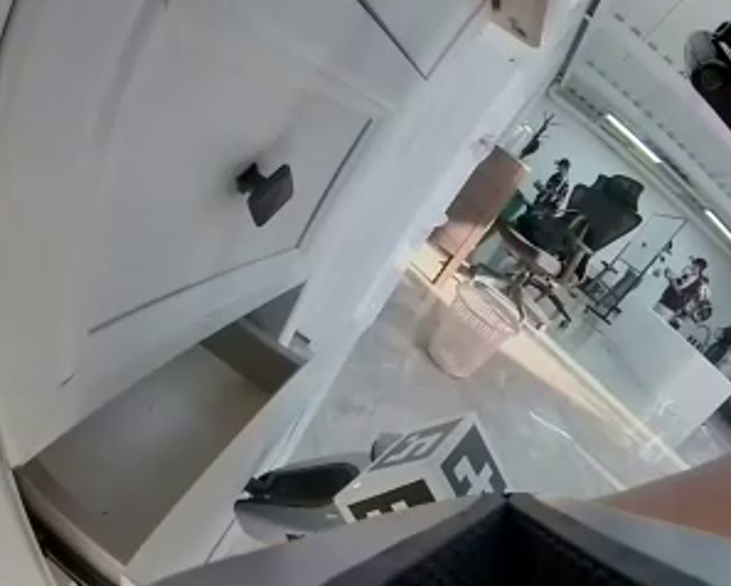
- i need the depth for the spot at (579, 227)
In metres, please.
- 2.09m
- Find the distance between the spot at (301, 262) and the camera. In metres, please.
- 0.36m
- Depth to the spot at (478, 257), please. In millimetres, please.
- 2594mm
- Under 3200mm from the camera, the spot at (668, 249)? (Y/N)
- N
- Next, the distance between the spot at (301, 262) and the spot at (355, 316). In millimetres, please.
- 643mm
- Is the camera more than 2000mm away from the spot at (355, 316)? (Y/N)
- N
